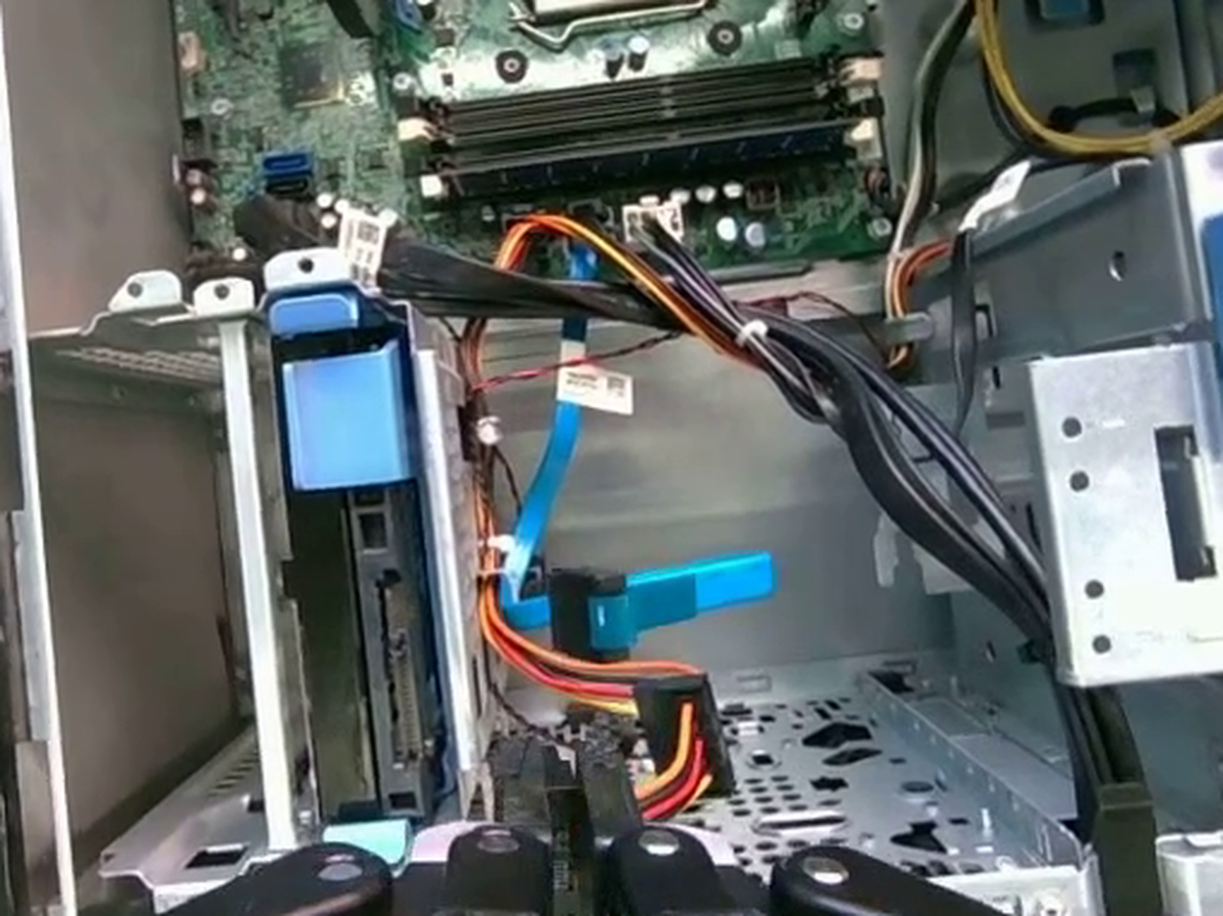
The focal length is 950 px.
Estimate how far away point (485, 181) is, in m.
0.312
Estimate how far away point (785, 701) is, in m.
0.322
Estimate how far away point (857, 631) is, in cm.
33.3
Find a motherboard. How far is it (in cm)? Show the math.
Position in the image: (459, 25)
Edges: (178, 44), (871, 44)
Size in the image = 871 - 178 = 693 px
Real size ~ 24.2 cm
Distance from the camera = focal length * real size / size in the image = 950 * 24.2 / 693 = 33.2 cm
